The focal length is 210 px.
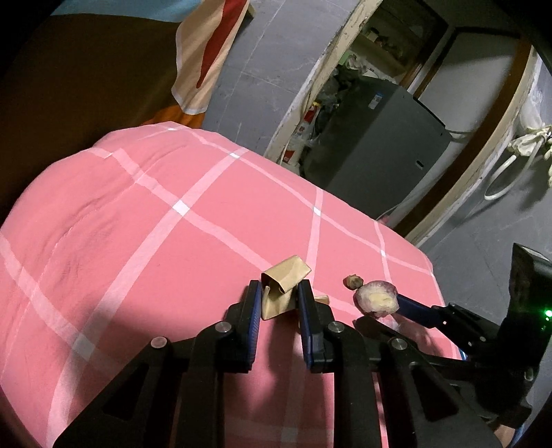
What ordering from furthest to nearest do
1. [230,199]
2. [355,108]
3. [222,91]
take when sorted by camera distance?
[355,108], [222,91], [230,199]

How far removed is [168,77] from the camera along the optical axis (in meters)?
0.206

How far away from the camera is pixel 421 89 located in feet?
3.697

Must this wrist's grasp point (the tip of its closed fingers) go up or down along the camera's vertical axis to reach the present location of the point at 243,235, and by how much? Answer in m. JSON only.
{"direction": "up", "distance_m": 0.033}

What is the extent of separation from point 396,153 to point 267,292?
1090 millimetres

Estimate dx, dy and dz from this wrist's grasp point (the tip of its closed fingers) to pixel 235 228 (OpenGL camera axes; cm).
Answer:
(-3.0, 3.7, -1.7)

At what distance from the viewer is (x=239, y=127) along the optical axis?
0.539m

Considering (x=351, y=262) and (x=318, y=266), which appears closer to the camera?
(x=318, y=266)

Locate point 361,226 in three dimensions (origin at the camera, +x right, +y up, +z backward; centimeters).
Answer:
(11.0, 0.7, -26.4)

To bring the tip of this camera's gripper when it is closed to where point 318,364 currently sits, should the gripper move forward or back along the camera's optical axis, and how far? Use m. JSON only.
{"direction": "back", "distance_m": 0.069}

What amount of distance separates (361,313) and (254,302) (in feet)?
0.369

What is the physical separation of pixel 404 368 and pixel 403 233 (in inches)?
38.87

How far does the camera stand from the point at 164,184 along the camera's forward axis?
0.427ft

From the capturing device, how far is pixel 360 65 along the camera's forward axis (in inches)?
47.07

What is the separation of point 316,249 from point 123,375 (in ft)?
0.562

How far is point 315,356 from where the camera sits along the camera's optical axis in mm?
64

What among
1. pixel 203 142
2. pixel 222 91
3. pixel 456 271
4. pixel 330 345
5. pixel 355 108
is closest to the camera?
pixel 330 345

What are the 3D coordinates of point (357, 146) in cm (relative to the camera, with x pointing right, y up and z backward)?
(38.2, 40.6, -89.2)

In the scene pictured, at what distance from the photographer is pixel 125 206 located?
0.101 metres

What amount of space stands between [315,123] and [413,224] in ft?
3.261

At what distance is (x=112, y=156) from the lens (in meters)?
0.107

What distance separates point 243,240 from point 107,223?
9.1 cm

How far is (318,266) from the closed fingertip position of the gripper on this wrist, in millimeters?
57

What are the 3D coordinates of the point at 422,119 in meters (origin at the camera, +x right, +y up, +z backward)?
(0.721, 0.558, -0.751)

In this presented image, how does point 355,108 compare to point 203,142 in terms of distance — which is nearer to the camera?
point 203,142

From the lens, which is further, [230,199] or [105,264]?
[230,199]

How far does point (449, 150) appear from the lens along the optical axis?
837 mm
